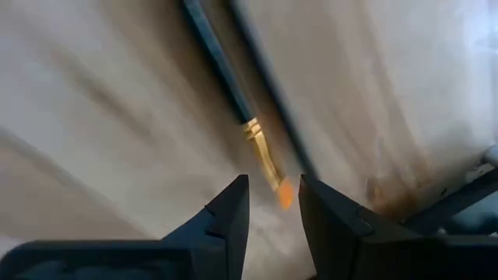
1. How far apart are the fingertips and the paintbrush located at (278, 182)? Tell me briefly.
The paintbrush located at (278, 182) sits 2.4 cm from the gripper's fingertips.
